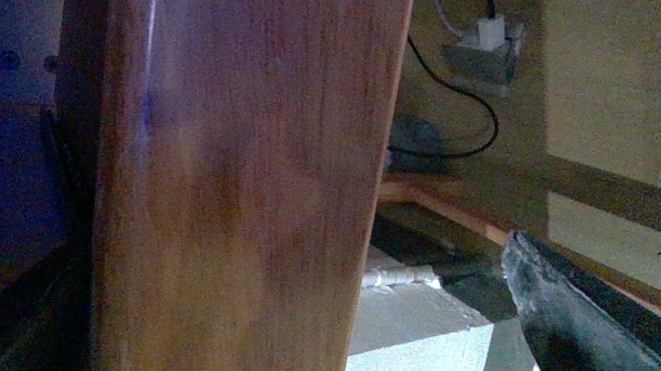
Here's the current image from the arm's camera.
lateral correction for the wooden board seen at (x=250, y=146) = left
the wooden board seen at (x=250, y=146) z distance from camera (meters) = 0.075
